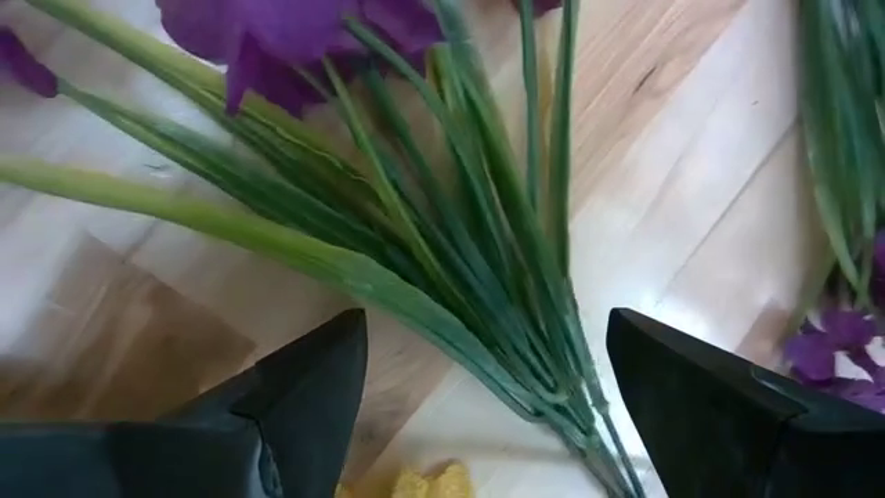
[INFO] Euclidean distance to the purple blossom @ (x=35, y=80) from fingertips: 103 mm.
